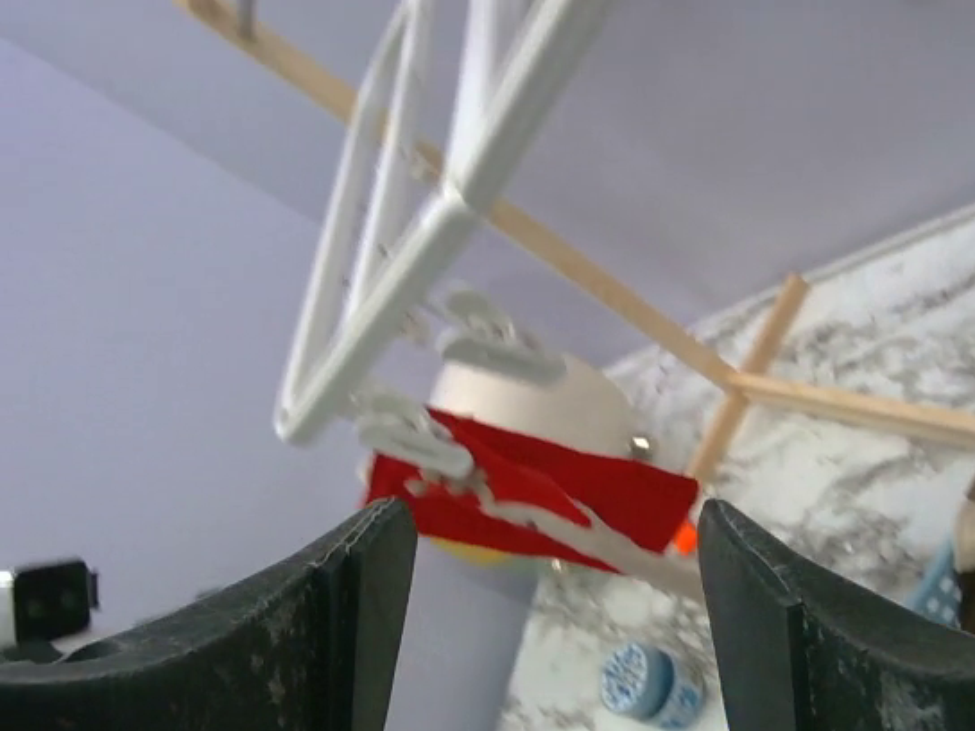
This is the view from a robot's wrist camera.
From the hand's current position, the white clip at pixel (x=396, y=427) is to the left.
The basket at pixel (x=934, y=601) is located 36 cm from the end effector's fingertips.
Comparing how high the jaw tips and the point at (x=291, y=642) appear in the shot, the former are higher.
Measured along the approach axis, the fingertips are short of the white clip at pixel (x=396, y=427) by 13 cm.
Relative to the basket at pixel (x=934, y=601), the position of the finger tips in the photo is higher.
